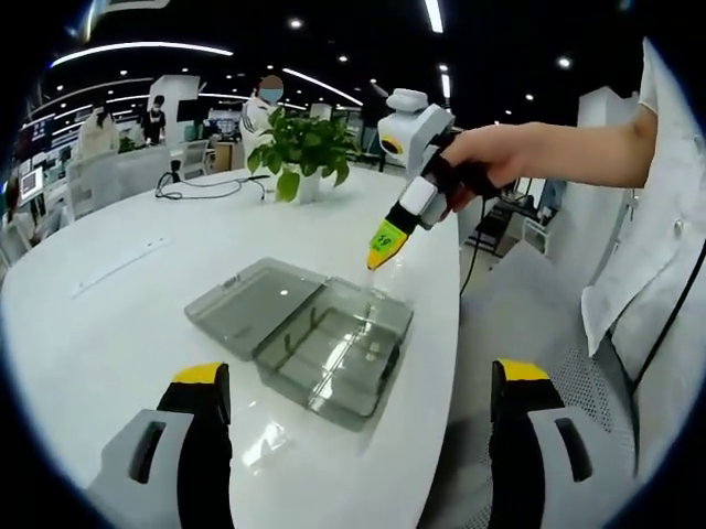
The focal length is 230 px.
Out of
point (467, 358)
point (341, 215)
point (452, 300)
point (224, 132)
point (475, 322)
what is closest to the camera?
point (467, 358)

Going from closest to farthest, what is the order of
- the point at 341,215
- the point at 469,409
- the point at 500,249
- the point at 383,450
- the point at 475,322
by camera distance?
the point at 383,450 < the point at 469,409 < the point at 475,322 < the point at 341,215 < the point at 500,249

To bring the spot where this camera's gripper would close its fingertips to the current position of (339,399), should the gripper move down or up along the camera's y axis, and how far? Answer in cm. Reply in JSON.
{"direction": "down", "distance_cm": 7.4}

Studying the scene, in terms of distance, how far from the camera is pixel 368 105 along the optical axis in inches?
65.89

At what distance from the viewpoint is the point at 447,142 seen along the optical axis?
194 millimetres

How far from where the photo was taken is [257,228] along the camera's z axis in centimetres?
49.2

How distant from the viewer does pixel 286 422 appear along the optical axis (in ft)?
0.54

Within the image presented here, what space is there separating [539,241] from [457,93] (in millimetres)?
3734

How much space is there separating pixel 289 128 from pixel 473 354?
71.0 cm

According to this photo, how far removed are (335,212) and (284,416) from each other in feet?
1.92

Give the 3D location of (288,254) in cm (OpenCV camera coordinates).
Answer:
(-13.1, -1.7, 42.1)

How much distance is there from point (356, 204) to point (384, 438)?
0.72 meters

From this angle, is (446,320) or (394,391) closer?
(394,391)

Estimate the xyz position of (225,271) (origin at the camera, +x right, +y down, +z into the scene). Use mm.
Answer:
(-216, 14, 335)

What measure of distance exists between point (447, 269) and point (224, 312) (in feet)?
1.41

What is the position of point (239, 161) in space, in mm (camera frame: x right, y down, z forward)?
(-2337, -2003, 3842)

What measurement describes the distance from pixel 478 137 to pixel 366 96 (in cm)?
197.3

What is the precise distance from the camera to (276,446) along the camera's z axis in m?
0.14

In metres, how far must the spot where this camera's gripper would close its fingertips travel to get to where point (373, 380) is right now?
0.13

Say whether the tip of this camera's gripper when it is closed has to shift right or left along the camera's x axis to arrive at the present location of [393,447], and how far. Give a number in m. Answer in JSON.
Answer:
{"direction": "right", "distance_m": 0.028}

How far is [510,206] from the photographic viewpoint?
2.32 meters

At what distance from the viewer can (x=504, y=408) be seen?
0.199 ft

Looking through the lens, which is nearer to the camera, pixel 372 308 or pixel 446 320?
pixel 372 308

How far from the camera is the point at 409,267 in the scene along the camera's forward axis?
45.9 cm

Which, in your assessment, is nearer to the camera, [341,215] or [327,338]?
[327,338]

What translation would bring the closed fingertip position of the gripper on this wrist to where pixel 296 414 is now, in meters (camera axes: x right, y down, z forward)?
(-0.060, 0.081, 0.058)

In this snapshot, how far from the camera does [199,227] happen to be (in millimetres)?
448
